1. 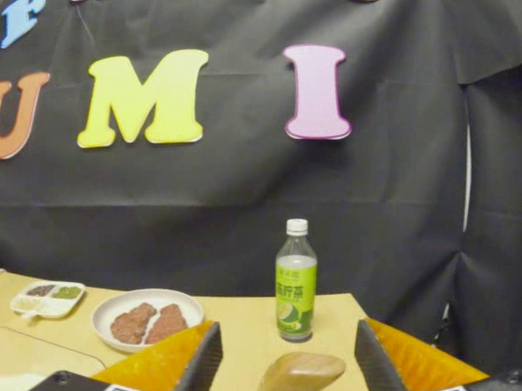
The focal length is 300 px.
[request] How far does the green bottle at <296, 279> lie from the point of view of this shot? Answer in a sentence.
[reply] The green bottle at <296, 279> appears at a camera distance of 39.0 cm.
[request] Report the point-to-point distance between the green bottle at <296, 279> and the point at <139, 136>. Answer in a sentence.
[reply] A straight line from the green bottle at <296, 279> to the point at <139, 136> would be 54.6 cm long.
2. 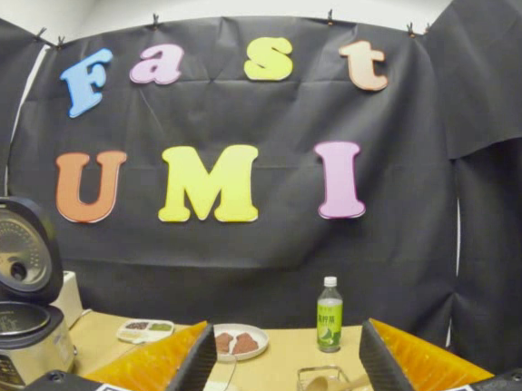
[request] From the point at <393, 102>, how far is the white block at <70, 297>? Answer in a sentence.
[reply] The distance from the point at <393, 102> to the white block at <70, 297> is 134.1 cm.
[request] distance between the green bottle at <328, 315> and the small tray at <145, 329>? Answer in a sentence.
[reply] A string stretched from the green bottle at <328, 315> to the small tray at <145, 329> would measure 51.8 cm.
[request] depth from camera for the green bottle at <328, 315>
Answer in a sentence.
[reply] The green bottle at <328, 315> has a depth from the camera of 61.4 cm.
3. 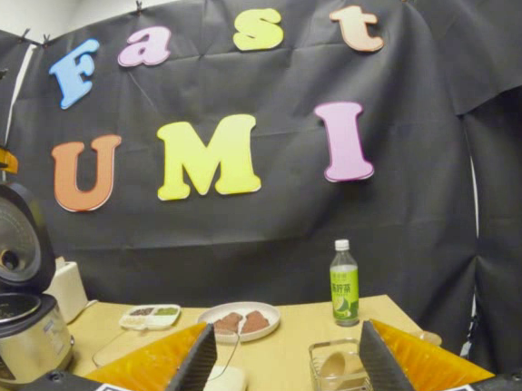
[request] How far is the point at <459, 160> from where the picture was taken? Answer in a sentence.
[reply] In this image, the depth of the point at <459, 160> is roughly 81.7 cm.
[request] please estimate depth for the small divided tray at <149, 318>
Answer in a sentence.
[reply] The estimated depth of the small divided tray at <149, 318> from the camera is 66.6 cm.
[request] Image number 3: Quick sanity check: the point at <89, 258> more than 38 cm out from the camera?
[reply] yes
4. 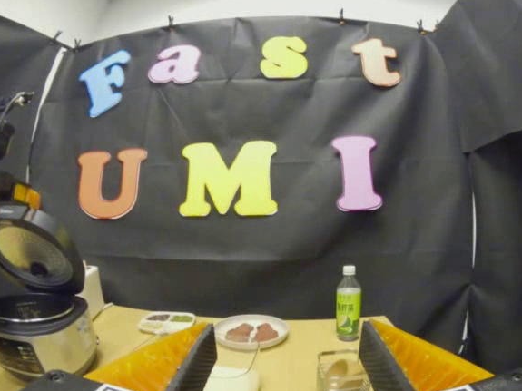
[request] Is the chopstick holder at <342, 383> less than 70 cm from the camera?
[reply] yes
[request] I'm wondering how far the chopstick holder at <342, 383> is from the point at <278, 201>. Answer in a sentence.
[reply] The point at <278, 201> and the chopstick holder at <342, 383> sit about 74.0 cm from each other.
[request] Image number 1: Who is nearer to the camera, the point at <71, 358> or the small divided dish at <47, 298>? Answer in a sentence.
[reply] Of the point at <71, 358> and the small divided dish at <47, 298>, the lower depth value goes to the point at <71, 358>.
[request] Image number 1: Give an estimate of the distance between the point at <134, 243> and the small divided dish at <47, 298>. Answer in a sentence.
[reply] The straight-line distance between the point at <134, 243> and the small divided dish at <47, 298> is 28.4 cm.
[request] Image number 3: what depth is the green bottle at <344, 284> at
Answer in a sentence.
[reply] The green bottle at <344, 284> lies at roughly 57.0 cm from the camera.
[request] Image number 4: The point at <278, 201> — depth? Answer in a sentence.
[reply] The point at <278, 201> lies at roughly 100.7 cm from the camera.
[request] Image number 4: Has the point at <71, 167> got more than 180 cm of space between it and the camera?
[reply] no
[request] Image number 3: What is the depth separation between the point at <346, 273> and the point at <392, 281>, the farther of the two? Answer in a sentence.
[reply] With the point at <346, 273> set to zero depth, the point at <392, 281> sits at 27.2 cm.
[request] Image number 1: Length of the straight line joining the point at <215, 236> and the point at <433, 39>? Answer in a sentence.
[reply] The segment joining the point at <215, 236> and the point at <433, 39> has a length of 91.2 cm.
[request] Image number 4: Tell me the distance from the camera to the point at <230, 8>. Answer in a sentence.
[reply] The scene depth at the point at <230, 8> is 112.2 cm.
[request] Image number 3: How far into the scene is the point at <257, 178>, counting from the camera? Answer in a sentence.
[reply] Looking through the camera, the point at <257, 178> is about 93.2 cm away.
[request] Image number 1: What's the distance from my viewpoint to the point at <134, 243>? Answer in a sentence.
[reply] The depth of the point at <134, 243> is 68.1 cm.
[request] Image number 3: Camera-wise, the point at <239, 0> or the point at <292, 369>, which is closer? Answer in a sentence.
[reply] Of the point at <239, 0> and the point at <292, 369>, nearest the camera position is the point at <292, 369>.
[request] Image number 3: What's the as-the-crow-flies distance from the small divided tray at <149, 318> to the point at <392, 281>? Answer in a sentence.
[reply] distance from the small divided tray at <149, 318> to the point at <392, 281> is roughly 74.9 cm
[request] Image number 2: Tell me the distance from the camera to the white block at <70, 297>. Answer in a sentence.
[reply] Measured from the camera, the white block at <70, 297> is 69.6 cm away.
